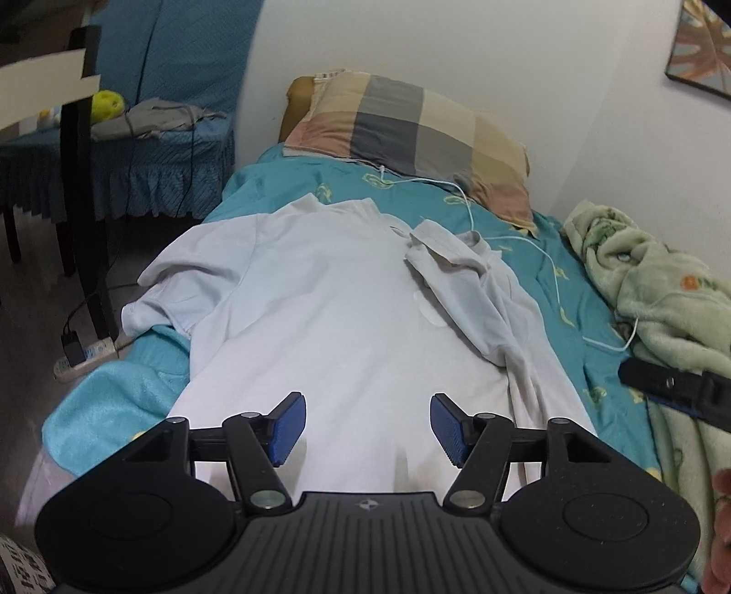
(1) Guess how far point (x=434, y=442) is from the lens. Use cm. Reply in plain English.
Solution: Somewhere near 24.2 cm.
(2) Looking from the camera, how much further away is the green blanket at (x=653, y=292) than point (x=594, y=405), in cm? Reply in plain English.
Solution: 11.4 cm.
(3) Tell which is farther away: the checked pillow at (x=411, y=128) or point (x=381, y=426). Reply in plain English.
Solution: The farther one is the checked pillow at (x=411, y=128).
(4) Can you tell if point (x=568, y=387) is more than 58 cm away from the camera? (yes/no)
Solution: No.
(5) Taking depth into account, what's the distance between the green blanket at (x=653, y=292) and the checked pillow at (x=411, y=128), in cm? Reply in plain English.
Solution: 71.1 cm
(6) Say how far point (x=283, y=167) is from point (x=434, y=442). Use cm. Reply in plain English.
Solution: 56.7 cm or so.
